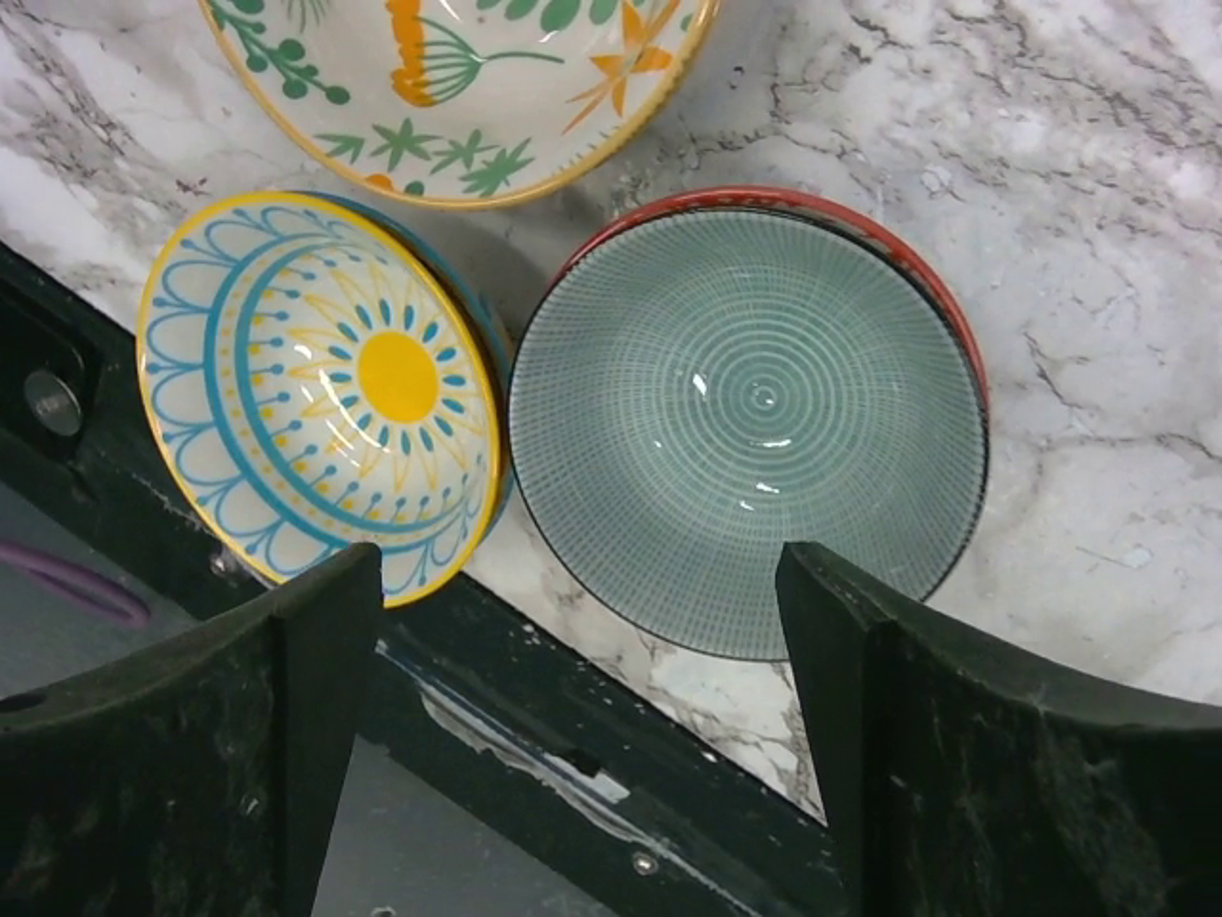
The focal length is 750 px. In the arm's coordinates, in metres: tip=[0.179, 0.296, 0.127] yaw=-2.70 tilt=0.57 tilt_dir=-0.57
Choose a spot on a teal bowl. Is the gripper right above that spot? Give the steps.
Teal bowl: at (736, 386)
Spot straight below the gripper: (679, 415)
Error right in the picture ≈ 0.017 m
Error up in the picture ≈ 0.010 m
Picture right, in the arm's axes = (cos(yaw), sin(yaw)) = (cos(-2.70), sin(-2.70)) = (-0.904, -0.427)
Picture up, in the arm's axes = (-sin(yaw), cos(yaw)) = (0.427, -0.904)
Move = error right · picture right + error up · picture up = 0.017 · (-0.904, -0.427) + 0.010 · (0.427, -0.904) = (-0.011, -0.016) m
New position = tip + move = (0.179, 0.296) + (-0.011, -0.016) = (0.168, 0.280) m
Distance to move = √((-0.011)² + (-0.016)²) = 0.019 m
Lined up (within 0.02 m)? 0.019 < 0.02, so yes
